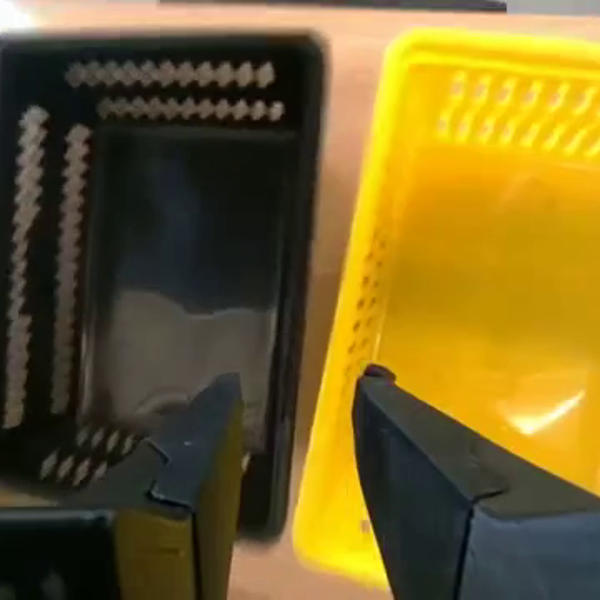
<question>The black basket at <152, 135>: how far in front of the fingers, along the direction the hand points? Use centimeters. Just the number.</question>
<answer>14.2</answer>
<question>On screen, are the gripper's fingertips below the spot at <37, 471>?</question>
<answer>no</answer>
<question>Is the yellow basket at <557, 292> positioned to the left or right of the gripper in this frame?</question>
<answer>right</answer>
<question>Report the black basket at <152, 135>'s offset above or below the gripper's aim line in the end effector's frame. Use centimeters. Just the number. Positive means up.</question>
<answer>4.1</answer>
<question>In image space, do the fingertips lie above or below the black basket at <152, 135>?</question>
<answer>below</answer>
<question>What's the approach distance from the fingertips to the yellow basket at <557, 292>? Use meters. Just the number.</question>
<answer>0.083</answer>
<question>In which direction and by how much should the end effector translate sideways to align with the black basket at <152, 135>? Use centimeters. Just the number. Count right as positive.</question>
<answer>-5.2</answer>
